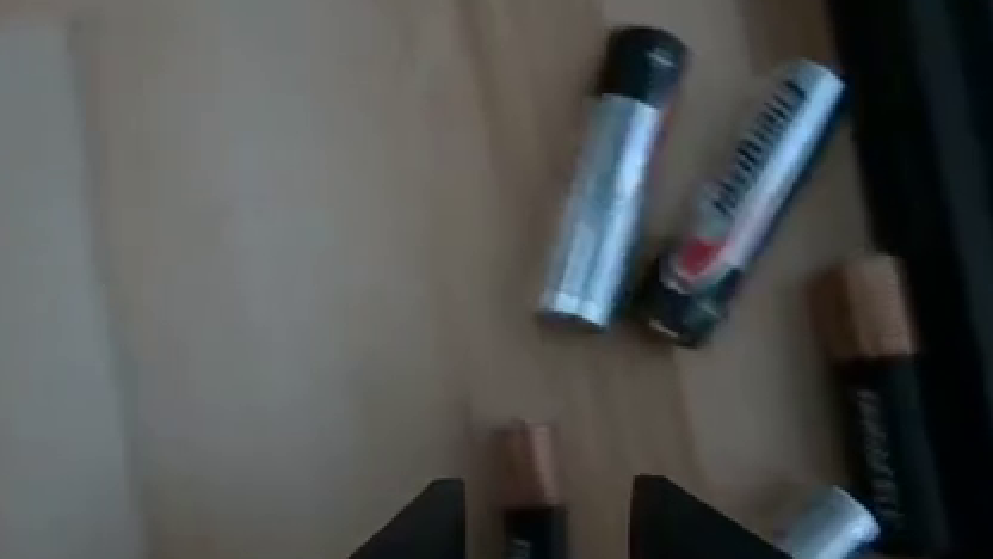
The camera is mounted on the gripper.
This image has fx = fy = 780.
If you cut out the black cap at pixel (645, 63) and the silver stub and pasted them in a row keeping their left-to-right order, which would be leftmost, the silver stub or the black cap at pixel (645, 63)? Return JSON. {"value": "the black cap"}
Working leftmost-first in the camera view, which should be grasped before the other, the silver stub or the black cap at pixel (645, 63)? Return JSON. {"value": "the black cap"}
